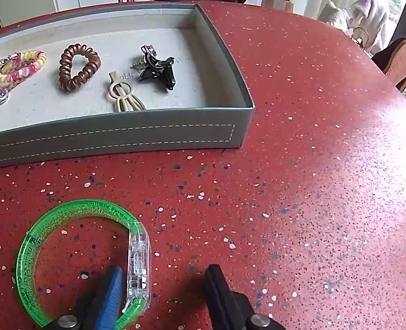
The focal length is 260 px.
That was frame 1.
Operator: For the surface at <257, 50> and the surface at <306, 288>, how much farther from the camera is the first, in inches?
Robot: The surface at <257, 50> sits 6.0 inches further back.
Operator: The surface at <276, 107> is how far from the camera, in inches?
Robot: 8.4 inches.
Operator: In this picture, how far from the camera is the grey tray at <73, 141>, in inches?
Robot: 5.6 inches or so.
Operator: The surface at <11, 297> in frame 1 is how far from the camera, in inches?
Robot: It's about 3.8 inches away.
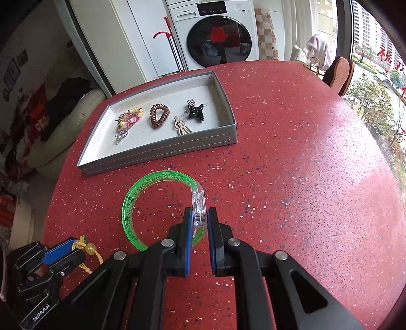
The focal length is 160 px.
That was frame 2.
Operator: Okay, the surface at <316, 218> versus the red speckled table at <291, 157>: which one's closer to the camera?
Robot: Should be the surface at <316, 218>.
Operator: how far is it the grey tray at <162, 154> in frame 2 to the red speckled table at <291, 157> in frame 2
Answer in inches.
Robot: 7.4 inches or so.
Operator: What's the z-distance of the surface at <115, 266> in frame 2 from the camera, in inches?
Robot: Close to 2.2 inches.
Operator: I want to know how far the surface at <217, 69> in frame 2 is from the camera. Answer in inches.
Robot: I'd estimate 15.1 inches.
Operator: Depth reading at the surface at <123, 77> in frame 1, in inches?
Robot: Its depth is about 8.3 inches.
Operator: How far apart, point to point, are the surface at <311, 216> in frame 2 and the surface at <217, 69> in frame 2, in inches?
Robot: Around 17.2 inches.
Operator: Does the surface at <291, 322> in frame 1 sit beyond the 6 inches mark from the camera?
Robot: No.
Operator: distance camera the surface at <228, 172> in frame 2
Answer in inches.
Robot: Roughly 7.8 inches from the viewpoint.
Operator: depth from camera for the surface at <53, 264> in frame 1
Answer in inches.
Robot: It's 4.5 inches away.
